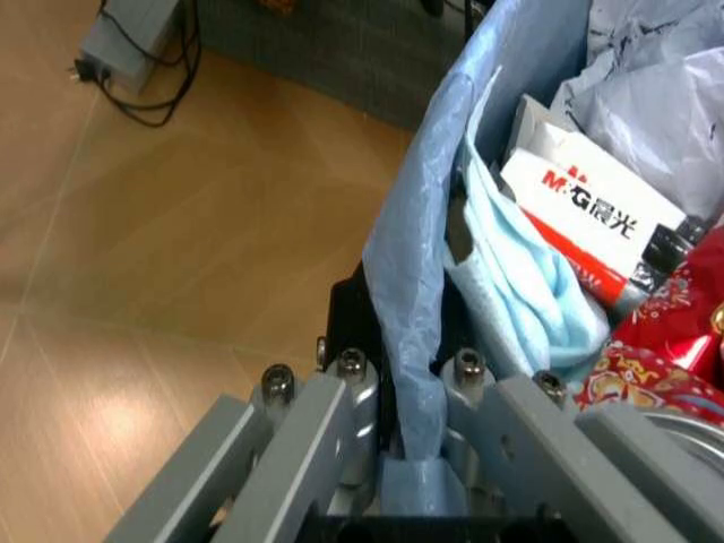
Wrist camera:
The spot at [217, 190] closer than the spot at [179, 353]?
=> no
Along the viewing direction, how far away is the spot at [119, 268] in millimetres?
=> approximately 794mm
Report the depth value at the spot at [35, 123]. [millimetres]
=> approximately 823mm
Depth estimate for the spot at [95, 438], please. [millimetres]
=> approximately 702mm
